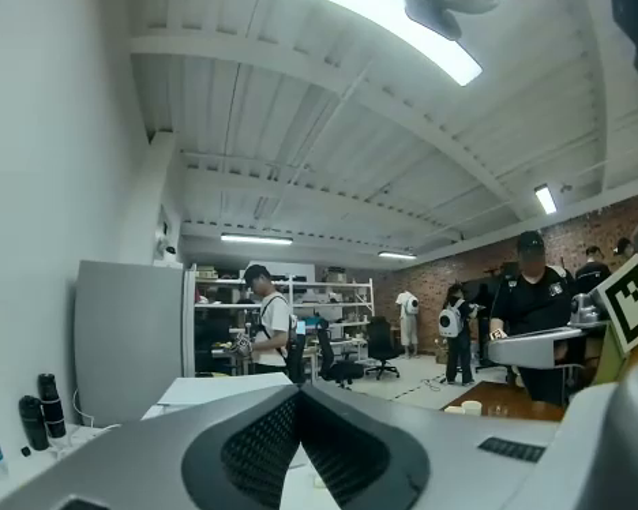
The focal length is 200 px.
- what is distance of the spot at pixel (x=199, y=225) to the camera
1. 6.35 meters
2. 3.48 meters
- 2. 3.48 meters
- Tell me how far into the scene the spot at pixel (x=202, y=131) sits, measured from the camera.
1. 1.68 meters
2. 2.47 meters
- 1. 1.68 meters
- i need the depth for the spot at pixel (x=128, y=154)
1. 1.09 meters
2. 2.01 meters
- 1. 1.09 meters
